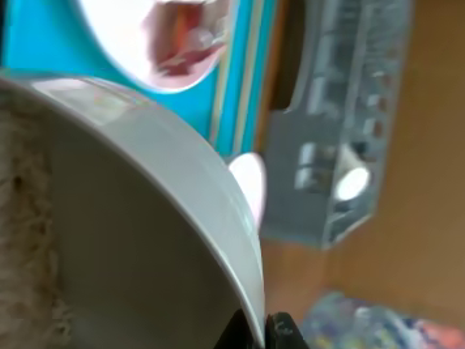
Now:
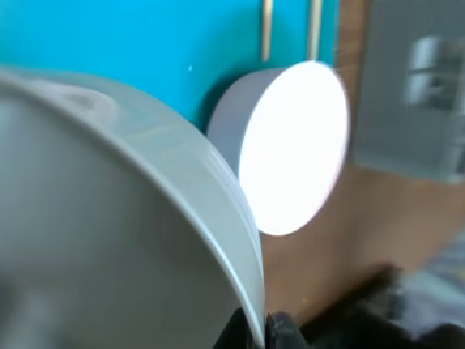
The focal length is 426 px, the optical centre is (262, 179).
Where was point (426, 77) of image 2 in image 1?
[309, 171]
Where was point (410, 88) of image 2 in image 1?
[298, 177]
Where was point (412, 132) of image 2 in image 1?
[299, 210]
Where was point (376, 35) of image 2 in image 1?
[274, 138]
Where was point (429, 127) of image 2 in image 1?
[311, 206]
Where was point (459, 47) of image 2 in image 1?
[330, 152]
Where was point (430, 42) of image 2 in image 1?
[310, 146]
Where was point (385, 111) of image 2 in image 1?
[279, 194]
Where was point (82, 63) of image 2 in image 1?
hidden
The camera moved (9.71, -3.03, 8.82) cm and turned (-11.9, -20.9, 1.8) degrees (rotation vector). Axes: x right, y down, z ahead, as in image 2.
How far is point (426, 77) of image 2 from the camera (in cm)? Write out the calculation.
Same point in image 1: (309, 171)
Lens distortion: small
With the camera's turn undone = (309, 171) rotated by (11.9, 20.9, -1.8) degrees = (484, 69)
Parallax in x = 484 - 426 = 58 px
Pixels from centre = 484 - 262 = 222 px
Depth = (focal length × move right - pixels from centre × move ahead) / parallax = (426 × 9.71 - 222 × 8.82) / 58 = (4136.46 - 1958.04) / 58 = 2178.42 / 58 = 37.6 cm
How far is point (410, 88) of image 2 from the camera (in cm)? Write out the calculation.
Same point in image 1: (298, 177)
Lens distortion: small
With the camera's turn undone = (298, 177) rotated by (11.9, 20.9, -1.8) degrees = (469, 77)
Parallax in x = 469 - 410 = 59 px
Pixels from centre = 469 - 262 = 207 px
Depth = (focal length × move right - pixels from centre × move ahead) / parallax = (426 × 9.71 - 207 × 8.82) / 59 = (4136.46 - 1825.74) / 59 = 2310.72 / 59 = 39.2 cm
